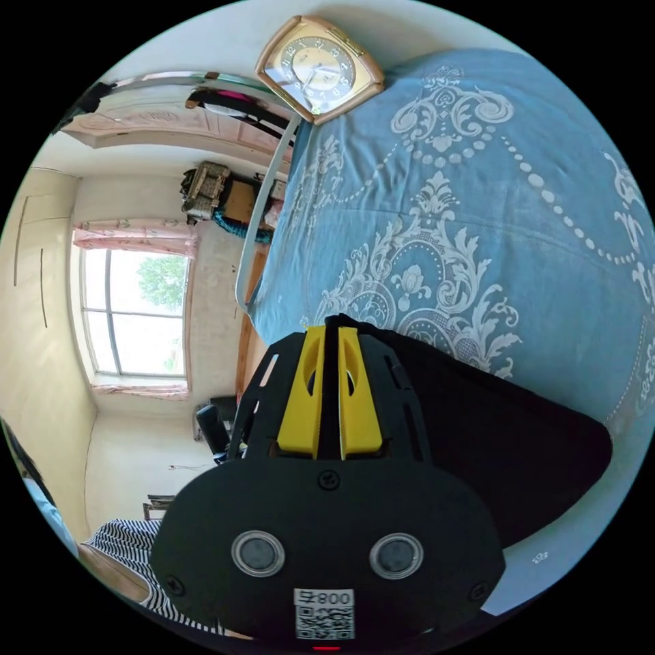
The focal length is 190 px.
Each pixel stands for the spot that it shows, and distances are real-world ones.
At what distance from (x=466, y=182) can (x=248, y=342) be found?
3.838 m

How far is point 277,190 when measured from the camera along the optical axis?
176.0 centimetres

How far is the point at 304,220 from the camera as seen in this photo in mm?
536

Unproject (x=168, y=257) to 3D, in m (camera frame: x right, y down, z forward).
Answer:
(-2.557, -1.191, 2.243)

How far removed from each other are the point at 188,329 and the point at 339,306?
359.1cm

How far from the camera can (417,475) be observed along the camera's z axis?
0.045m

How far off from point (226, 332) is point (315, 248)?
3410mm

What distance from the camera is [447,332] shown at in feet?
0.706

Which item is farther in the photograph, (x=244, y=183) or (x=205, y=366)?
(x=205, y=366)

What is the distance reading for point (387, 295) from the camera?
0.293 meters

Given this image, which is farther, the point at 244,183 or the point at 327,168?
the point at 244,183

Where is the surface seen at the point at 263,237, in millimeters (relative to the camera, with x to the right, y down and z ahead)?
(-814, -1146, 2065)

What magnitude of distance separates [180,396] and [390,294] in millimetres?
4519

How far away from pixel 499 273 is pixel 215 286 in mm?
3449

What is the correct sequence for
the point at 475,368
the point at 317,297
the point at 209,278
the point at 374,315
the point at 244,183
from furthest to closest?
the point at 209,278, the point at 244,183, the point at 317,297, the point at 374,315, the point at 475,368

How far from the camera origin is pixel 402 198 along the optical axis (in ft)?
0.872

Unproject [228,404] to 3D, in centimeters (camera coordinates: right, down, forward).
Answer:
(-220.6, 153.2, 364.0)

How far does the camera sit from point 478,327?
0.183 meters

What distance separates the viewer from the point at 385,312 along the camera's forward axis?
295 mm

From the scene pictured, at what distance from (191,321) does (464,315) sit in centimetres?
372.8

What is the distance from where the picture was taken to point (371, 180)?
0.320 meters

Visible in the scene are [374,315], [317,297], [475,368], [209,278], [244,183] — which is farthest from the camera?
[209,278]

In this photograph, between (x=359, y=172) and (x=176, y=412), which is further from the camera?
(x=176, y=412)
